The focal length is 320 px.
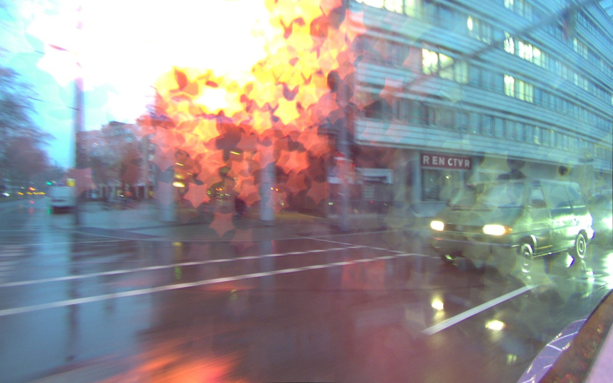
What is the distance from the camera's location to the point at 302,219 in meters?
18.2

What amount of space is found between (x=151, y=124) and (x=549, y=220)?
1618 centimetres

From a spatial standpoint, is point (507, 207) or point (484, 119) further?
point (484, 119)

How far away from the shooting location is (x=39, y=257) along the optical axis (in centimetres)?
779

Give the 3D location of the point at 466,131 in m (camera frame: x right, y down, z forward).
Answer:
(11.17, -3.69, 21.55)

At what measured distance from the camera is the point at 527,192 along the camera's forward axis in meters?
7.14

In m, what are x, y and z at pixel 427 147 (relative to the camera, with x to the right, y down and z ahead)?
(7.91, -2.44, 20.04)

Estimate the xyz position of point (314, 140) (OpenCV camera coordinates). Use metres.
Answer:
(0.71, -2.68, 18.66)

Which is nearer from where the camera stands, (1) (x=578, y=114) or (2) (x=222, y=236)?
(2) (x=222, y=236)

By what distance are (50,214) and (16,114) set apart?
21.9 m

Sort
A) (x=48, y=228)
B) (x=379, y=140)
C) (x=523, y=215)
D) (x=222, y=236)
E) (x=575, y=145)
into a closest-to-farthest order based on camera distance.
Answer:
1. (x=523, y=215)
2. (x=222, y=236)
3. (x=48, y=228)
4. (x=379, y=140)
5. (x=575, y=145)

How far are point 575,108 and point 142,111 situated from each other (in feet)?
126

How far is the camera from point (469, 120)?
72.3ft

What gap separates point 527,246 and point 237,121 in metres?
14.4

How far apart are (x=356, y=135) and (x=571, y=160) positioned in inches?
998

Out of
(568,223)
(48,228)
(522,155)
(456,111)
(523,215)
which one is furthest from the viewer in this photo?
(522,155)

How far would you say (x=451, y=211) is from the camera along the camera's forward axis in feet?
23.5

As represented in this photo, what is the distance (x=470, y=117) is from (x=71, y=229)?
2422 cm

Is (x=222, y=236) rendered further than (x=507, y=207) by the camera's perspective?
Yes

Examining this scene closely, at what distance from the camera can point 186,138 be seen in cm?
1688

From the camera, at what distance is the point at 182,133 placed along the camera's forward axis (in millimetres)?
16840

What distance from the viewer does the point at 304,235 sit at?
13033mm

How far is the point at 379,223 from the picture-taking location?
16893 millimetres
